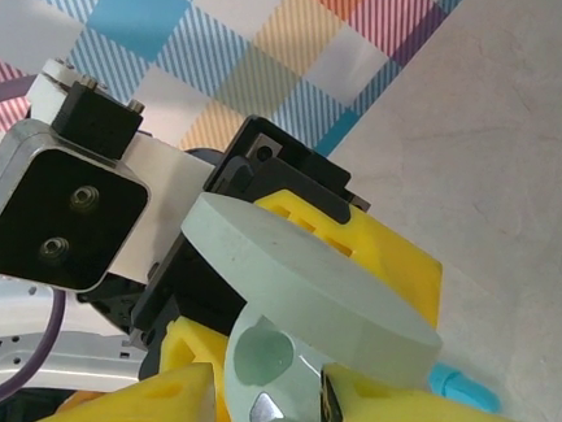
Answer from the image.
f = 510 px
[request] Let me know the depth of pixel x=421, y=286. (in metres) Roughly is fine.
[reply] Approx. 0.13 m.
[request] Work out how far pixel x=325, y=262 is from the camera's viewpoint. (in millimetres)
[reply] Approx. 93 mm.
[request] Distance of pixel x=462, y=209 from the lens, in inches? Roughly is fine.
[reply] Approx. 19 in.
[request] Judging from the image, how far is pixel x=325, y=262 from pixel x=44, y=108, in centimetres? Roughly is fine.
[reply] Approx. 11 cm.
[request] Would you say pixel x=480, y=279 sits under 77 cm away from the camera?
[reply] Yes.
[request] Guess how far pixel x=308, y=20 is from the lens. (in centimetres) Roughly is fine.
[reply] Approx. 63 cm.
